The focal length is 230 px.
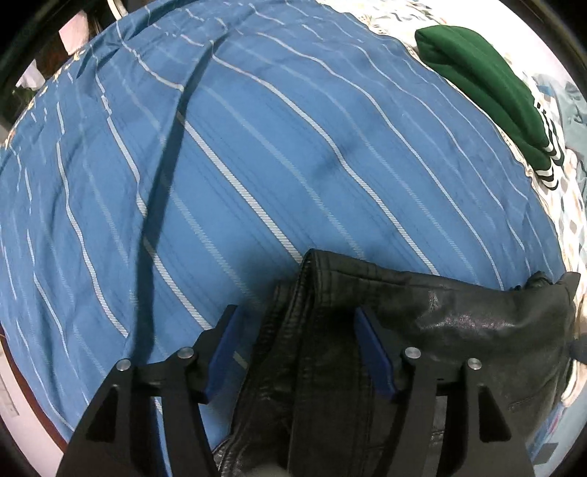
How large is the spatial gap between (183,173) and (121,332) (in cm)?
10.0

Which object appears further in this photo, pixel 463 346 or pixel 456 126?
pixel 456 126

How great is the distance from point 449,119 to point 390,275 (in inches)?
7.07

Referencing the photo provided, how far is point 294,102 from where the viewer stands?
0.436ft

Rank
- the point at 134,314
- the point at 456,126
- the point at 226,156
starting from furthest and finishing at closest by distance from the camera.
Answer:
the point at 456,126 → the point at 226,156 → the point at 134,314

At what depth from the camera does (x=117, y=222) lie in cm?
10.6

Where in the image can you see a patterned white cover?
[557, 191]

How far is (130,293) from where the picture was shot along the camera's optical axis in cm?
9.6

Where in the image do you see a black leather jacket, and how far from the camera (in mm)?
(440, 315), 113 mm

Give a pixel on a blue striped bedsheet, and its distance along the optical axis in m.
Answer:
[256, 146], 0.123 m

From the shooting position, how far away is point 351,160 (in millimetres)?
132

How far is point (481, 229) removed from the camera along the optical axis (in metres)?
0.13

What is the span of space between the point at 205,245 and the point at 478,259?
0.609ft

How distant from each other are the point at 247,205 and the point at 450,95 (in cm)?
26.3

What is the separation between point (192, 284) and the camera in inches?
4.13

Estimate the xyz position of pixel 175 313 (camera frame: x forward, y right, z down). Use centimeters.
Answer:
(10.1, -6.0, 3.3)

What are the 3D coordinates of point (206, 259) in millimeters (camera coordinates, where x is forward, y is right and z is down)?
(108, -43, 5)

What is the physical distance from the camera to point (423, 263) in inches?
4.81

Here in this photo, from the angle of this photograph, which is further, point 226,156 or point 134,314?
point 226,156

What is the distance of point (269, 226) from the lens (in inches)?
4.51
